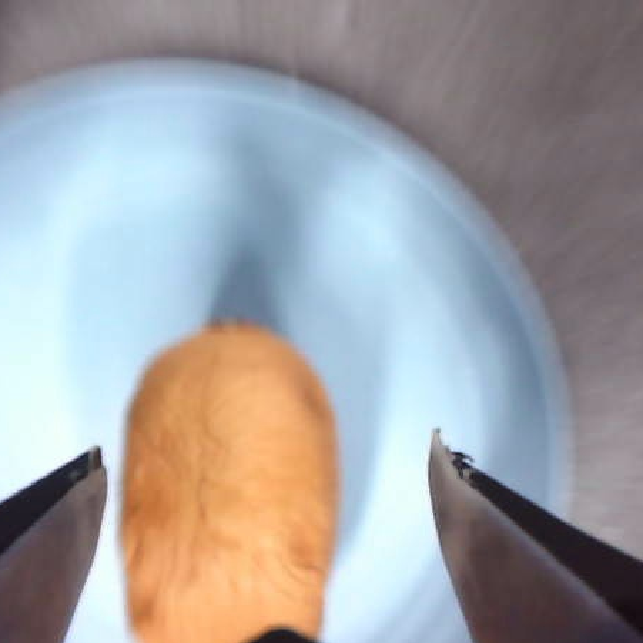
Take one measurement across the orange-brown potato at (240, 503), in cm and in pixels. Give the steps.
True size ≈ 4.8 cm
Opposite edges: (123, 503), (337, 503)
Apparent size = 337 - 123 = 214 px
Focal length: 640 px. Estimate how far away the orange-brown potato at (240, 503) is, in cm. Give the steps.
Distance = focal length * true size / apparent size = 640 * 4.8 / 214 = 14.4 cm
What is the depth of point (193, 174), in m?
0.173
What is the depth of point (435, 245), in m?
0.176
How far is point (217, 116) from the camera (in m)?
0.163
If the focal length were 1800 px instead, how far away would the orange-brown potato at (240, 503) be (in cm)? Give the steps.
Distance = focal length * true size / apparent size = 1800 * 4.8 / 214 = 40.4 cm
